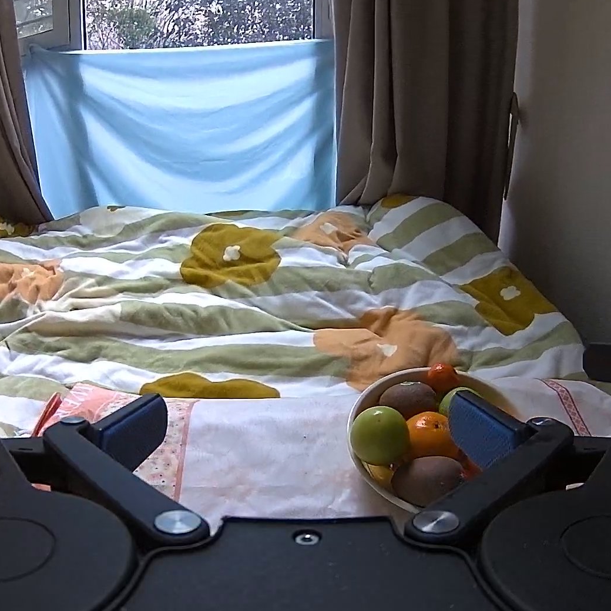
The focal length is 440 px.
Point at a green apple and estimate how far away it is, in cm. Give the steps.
Position in the image: (380, 431)
Opposite edges: (349, 435), (408, 435)
Span in pixels = 408 - 349 = 59 px
Actual span ~ 5.3 cm
Distance from the camera = focal length * actual span / span in pixels = 440 * 5.3 / 59 = 39.5 cm
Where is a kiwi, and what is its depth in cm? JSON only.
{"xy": [423, 479], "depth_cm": 34.1}
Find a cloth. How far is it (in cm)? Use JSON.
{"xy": [207, 128], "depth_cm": 147.2}
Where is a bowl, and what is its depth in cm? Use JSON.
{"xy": [413, 375], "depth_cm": 48.5}
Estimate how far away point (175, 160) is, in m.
1.508
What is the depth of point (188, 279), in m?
1.041
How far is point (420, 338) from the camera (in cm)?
84.9
